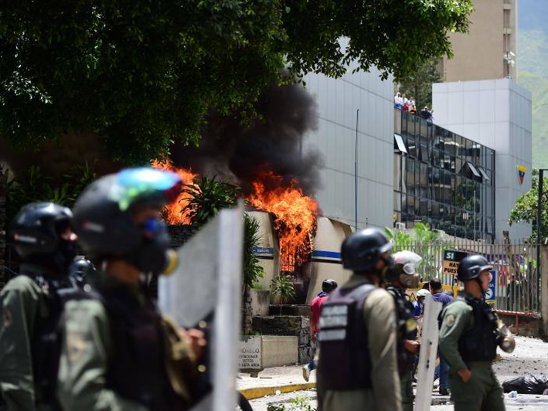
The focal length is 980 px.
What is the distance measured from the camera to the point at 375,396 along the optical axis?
477 cm

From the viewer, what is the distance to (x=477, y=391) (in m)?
6.48

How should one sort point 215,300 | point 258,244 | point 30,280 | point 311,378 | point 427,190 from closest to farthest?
point 215,300
point 30,280
point 311,378
point 258,244
point 427,190

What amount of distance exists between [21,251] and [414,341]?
3.59m

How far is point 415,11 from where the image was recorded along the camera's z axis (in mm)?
14329

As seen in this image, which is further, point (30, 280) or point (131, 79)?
point (131, 79)

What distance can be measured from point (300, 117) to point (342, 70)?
15029mm

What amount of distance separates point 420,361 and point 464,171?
188 ft

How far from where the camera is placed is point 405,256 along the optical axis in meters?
7.87

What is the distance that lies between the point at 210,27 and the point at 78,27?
1.66 metres

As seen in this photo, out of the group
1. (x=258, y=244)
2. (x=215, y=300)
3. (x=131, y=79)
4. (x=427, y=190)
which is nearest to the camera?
(x=215, y=300)

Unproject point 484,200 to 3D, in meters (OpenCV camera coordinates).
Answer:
(14.33, -0.34, 66.63)

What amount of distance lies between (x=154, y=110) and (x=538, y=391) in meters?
6.66

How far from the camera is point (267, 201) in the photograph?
2558 centimetres

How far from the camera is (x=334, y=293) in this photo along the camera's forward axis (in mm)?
5156

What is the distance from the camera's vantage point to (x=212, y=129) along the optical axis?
27.6 m

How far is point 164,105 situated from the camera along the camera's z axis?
14226mm

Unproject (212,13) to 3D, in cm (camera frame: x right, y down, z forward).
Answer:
(-77, -240, 1219)

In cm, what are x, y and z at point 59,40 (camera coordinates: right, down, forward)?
(-269, -207, 1228)

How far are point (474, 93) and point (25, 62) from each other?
6225 cm

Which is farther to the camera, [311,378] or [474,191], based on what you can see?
[474,191]

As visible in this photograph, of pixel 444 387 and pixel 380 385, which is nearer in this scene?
pixel 380 385

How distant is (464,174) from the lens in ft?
204
